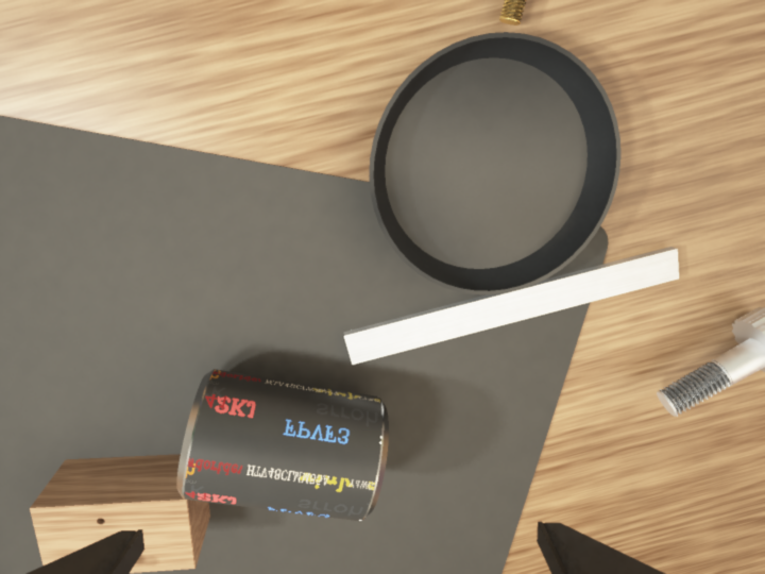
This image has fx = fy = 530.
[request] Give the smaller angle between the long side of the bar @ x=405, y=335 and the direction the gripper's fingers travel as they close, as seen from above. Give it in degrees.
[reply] 13
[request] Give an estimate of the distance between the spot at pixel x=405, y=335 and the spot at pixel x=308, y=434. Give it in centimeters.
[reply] 8.9
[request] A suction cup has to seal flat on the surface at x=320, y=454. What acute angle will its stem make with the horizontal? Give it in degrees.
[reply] 60
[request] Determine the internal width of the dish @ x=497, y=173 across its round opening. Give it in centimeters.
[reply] 13.8
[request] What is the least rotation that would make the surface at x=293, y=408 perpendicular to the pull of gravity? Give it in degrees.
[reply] 67
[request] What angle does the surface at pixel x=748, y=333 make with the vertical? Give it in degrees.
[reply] 1
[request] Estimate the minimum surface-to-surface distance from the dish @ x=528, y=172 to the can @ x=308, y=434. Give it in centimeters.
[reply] 7.9
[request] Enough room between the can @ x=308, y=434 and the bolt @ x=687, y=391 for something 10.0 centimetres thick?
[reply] Yes.
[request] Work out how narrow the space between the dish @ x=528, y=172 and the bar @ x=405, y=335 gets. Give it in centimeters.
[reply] 1.4
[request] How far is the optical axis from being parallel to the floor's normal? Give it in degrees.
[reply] 19
